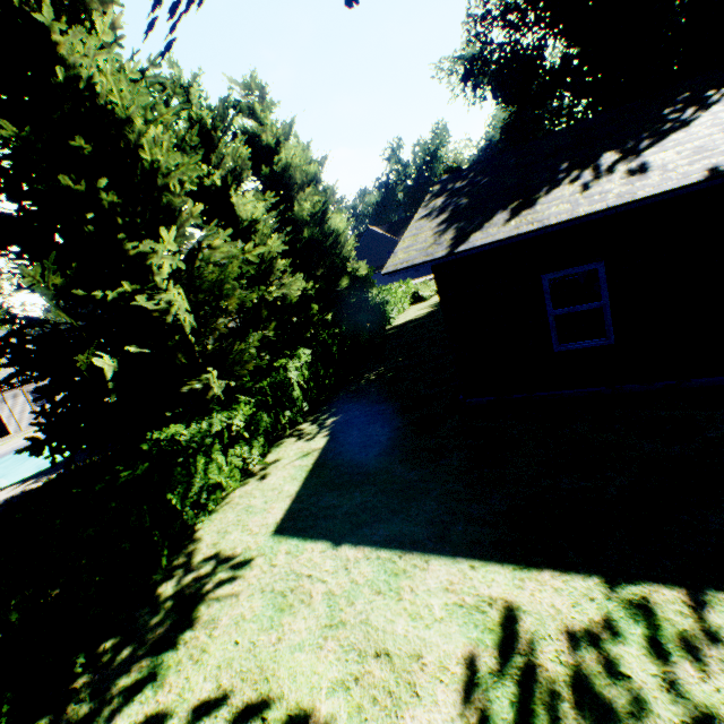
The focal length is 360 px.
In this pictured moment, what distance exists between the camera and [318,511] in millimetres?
6402

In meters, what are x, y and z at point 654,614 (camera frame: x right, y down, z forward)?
(2.71, 2.34, 3.35)

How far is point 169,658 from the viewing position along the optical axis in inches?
174

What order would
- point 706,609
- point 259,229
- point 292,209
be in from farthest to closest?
point 292,209
point 259,229
point 706,609

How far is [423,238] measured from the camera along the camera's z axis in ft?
25.3

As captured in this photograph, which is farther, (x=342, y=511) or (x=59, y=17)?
(x=59, y=17)

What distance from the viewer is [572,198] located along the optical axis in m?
6.03

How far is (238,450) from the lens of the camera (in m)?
8.11

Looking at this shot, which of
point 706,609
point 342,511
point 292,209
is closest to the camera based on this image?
point 706,609

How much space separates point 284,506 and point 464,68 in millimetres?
28247

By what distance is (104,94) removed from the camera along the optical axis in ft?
25.7

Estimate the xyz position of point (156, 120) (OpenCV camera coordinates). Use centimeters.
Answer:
(-502, -591, 885)

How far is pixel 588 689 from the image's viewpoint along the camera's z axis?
2.98m

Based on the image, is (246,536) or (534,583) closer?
(534,583)

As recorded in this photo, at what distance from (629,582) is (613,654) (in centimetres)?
83

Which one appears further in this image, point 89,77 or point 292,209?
point 292,209

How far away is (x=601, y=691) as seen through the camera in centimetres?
294

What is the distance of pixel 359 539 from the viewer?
17.9 feet

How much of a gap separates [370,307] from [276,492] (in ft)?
50.2

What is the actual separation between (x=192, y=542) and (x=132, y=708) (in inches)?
110

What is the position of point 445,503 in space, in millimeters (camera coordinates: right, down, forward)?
(1295, 2211, 5637)

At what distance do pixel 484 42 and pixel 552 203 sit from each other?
24.5 m

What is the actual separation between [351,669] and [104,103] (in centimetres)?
1119
